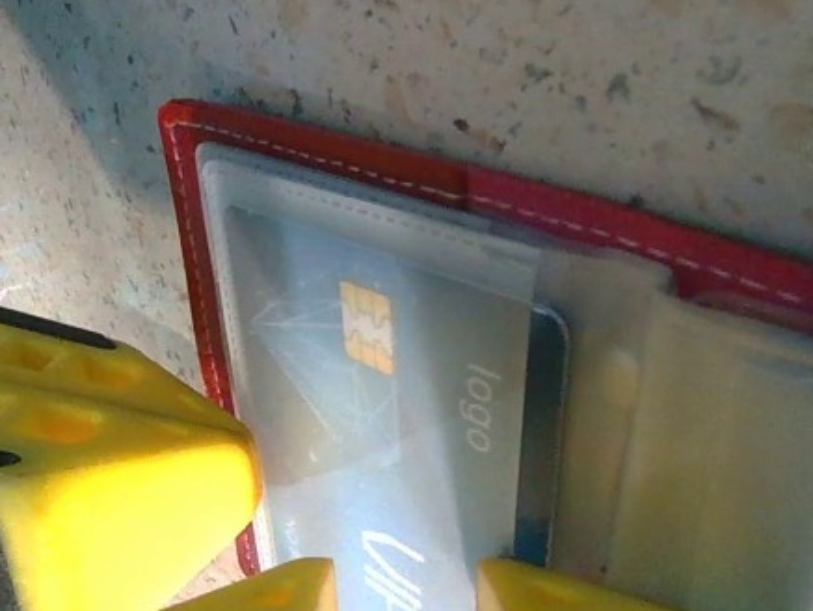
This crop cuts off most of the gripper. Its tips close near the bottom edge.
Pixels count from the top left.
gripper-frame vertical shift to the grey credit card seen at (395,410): up 2.1 cm
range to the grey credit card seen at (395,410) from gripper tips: 2.4 cm
